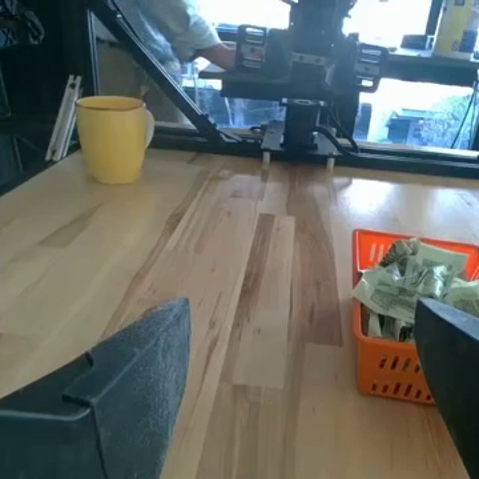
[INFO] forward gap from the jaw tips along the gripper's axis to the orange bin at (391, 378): 130 millimeters
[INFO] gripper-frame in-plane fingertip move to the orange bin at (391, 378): right by 67 millimeters; down by 122 millimeters
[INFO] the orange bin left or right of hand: right
